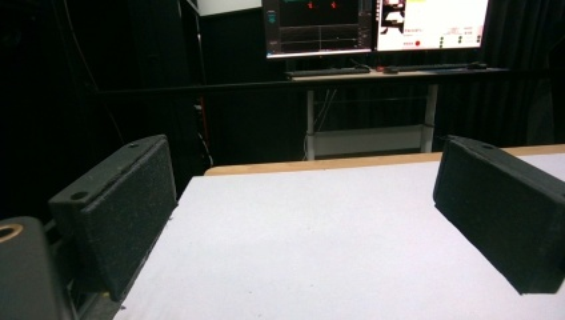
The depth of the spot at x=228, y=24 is 1.979 m.
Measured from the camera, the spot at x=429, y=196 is 0.357 m away.
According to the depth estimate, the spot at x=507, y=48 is 2.031 m from the camera.
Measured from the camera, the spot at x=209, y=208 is 0.353 m away.
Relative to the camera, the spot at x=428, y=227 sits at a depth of 0.292 m.
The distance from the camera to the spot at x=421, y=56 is 1.984 m.
